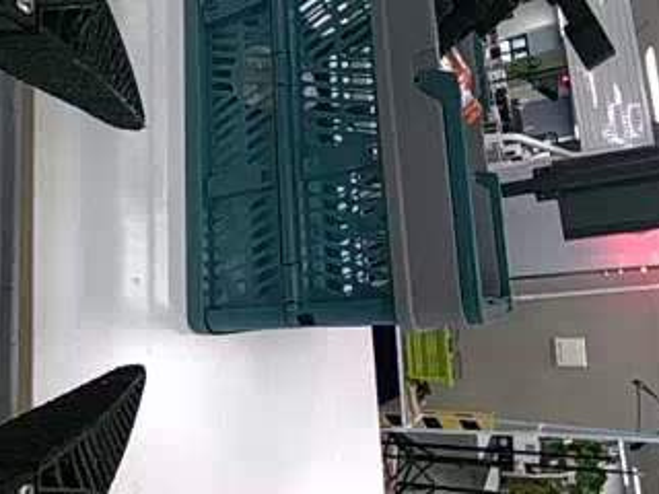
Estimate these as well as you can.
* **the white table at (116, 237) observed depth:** 0.339 metres
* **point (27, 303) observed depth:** 0.277 metres
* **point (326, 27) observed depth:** 0.373 metres
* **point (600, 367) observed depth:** 1.964 metres
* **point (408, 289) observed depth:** 0.310 metres
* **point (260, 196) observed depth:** 0.384 metres
